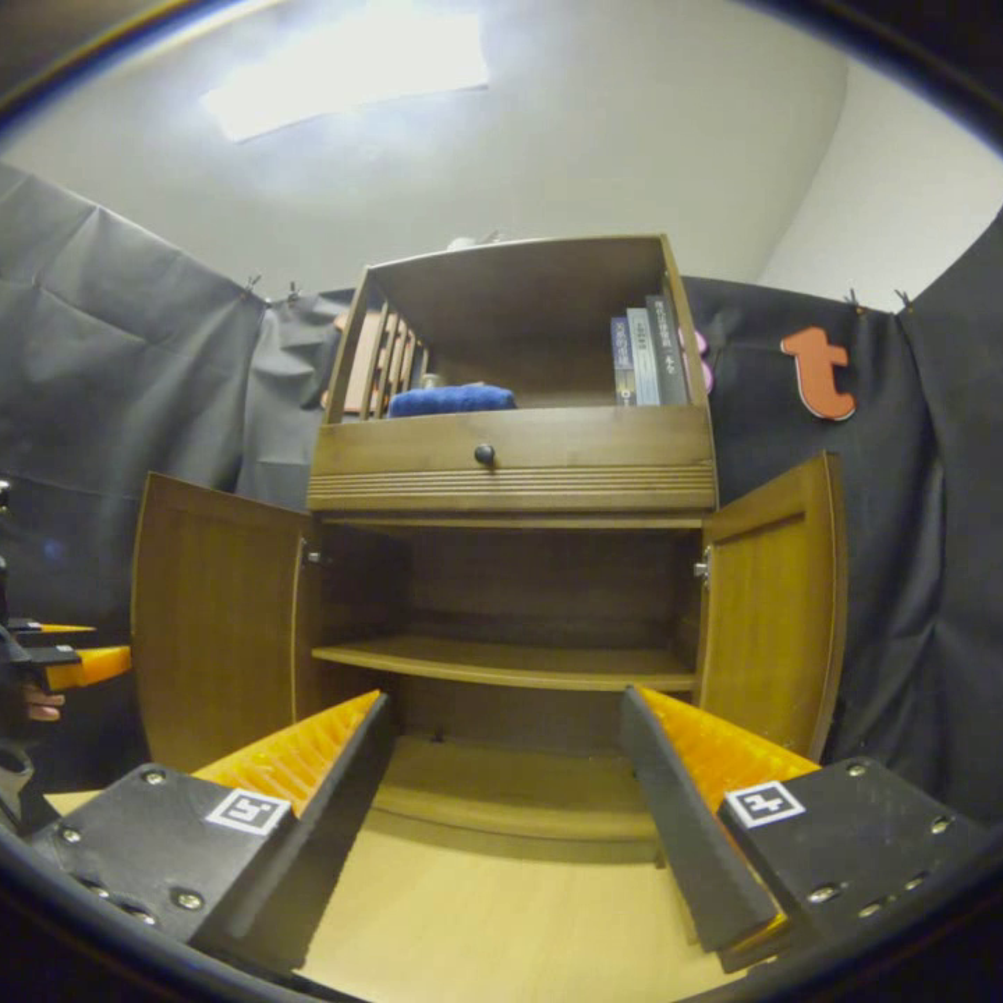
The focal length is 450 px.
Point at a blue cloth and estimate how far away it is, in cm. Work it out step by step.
Position in the image: (449, 400)
Edges: (389, 404), (513, 394)
Span in the image = √((513 - 389)² + (404 - 394)²) = 124 px
True span ≈ 18.4 cm
Depth = focal length · true span / span in the image = 450 · 18.4 / 124 = 66.8 cm
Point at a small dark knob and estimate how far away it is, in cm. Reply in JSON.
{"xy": [485, 454], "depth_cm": 54.9}
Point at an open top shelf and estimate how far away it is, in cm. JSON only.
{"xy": [514, 300], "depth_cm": 88.2}
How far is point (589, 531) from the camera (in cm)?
53.8
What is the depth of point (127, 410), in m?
0.61
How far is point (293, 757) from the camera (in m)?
0.10
